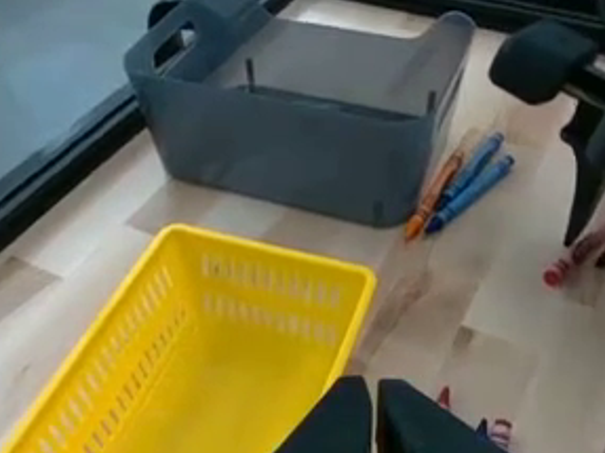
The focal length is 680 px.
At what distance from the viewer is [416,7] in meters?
0.623

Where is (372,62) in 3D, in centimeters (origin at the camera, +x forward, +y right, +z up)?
(50.9, 5.1, 11.8)

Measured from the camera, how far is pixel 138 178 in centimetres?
47.3

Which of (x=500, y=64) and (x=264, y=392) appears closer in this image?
(x=264, y=392)

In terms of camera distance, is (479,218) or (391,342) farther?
(479,218)

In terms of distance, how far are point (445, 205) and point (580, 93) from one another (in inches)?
4.25

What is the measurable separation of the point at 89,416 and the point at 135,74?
21.0 centimetres

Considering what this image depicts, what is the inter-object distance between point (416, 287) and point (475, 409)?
0.084m

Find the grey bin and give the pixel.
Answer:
[302,104]

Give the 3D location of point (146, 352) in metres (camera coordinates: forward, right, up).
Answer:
(0.334, -0.077, -0.063)

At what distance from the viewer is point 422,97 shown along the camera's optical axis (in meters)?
0.503

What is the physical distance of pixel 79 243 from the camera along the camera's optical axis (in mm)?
427

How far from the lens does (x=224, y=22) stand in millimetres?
521

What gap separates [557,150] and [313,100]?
18.2 cm

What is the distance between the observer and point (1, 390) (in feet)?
1.140

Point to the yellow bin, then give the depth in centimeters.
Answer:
(184, 384), 34.2 centimeters

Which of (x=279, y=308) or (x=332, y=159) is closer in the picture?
(x=279, y=308)

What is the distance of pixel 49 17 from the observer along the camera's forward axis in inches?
100.71

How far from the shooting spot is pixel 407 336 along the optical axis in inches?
14.27
